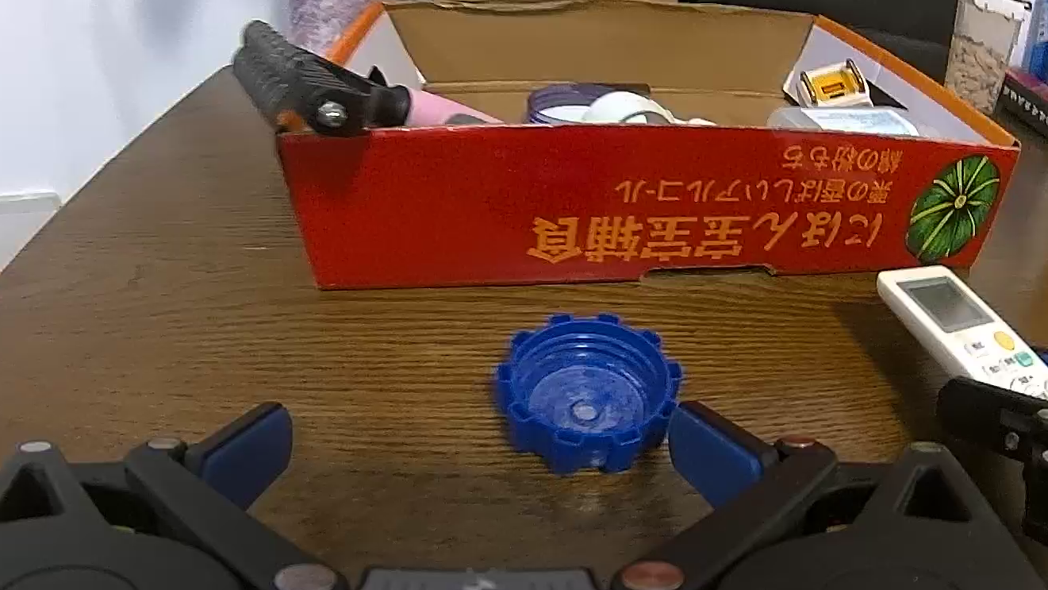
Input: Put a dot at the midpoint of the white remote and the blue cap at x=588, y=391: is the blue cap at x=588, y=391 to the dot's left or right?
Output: Left
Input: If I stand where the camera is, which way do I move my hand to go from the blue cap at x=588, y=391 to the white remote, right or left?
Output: Right
